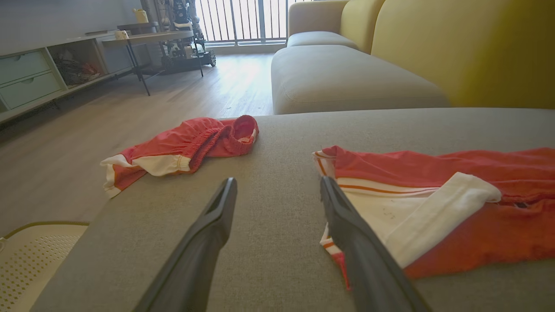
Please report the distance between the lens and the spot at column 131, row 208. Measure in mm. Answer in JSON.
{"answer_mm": 277}
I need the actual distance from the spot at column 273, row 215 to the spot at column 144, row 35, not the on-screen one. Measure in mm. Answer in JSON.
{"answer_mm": 2556}
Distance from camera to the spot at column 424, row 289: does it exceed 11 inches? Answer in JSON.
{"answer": false}
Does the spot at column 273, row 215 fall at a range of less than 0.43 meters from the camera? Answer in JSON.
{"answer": true}
